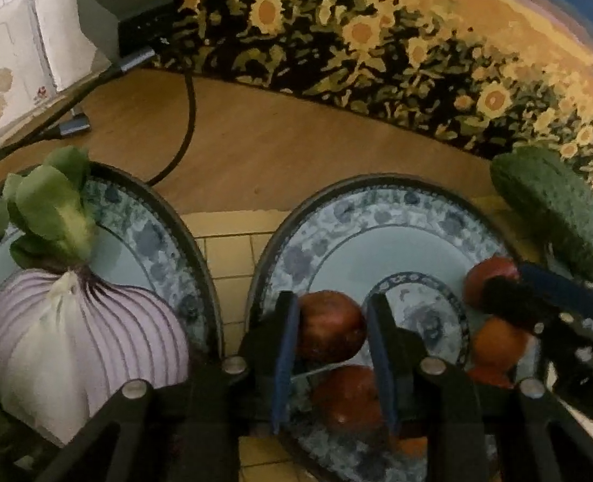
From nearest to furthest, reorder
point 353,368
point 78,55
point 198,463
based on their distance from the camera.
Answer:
point 198,463, point 353,368, point 78,55

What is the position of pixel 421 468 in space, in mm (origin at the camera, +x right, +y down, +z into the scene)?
(56, 111, 123)

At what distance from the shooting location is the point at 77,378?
0.258ft

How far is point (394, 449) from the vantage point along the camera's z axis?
0.128 m

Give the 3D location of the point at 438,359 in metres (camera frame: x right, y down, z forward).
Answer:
(0.038, 0.033, 0.080)

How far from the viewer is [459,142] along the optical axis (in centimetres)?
24.0

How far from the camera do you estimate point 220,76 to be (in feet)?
0.732

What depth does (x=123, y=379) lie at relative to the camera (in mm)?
84

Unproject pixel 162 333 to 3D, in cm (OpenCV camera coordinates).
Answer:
(-4.3, 2.9, 9.6)

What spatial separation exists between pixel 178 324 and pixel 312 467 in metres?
0.078

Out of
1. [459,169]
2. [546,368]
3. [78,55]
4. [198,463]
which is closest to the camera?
[198,463]

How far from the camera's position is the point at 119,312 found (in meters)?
0.096

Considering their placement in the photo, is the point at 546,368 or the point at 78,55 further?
the point at 78,55

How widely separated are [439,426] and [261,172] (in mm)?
169

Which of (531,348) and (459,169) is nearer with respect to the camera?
(531,348)

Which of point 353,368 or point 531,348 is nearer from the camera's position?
point 353,368

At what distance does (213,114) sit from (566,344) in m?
0.239

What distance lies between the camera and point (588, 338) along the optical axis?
0.276 feet

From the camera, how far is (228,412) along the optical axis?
2.70 inches

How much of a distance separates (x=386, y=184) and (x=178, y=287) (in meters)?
0.124

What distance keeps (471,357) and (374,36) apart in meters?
0.203

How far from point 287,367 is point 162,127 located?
0.579 feet

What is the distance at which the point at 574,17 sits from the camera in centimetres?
11.8
